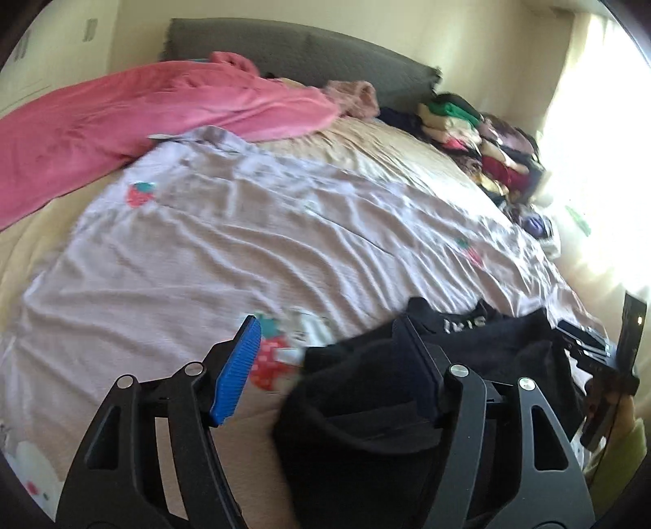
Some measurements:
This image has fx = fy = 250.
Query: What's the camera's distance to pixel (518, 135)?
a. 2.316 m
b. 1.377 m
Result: b
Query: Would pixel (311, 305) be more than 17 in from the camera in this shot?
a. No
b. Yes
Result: a
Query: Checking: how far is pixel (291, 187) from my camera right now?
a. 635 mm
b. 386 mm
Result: b
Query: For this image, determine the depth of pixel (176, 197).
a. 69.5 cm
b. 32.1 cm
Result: b
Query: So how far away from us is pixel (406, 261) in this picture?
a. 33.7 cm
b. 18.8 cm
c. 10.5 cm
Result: a
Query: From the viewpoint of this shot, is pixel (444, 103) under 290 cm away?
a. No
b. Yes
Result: b
